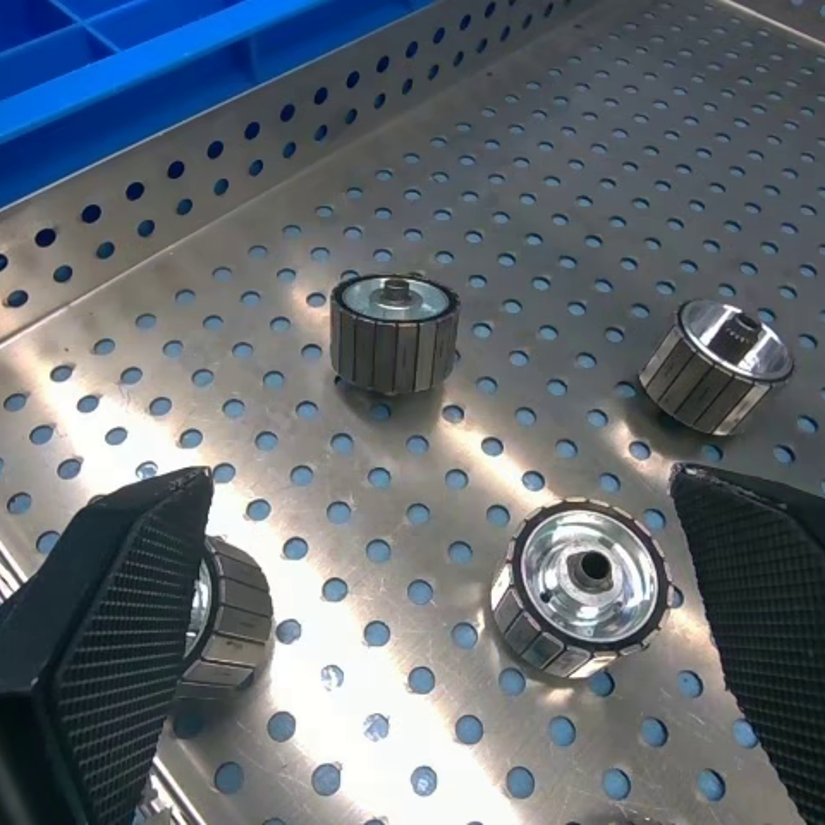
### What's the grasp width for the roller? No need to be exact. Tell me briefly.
Something like 4 cm.

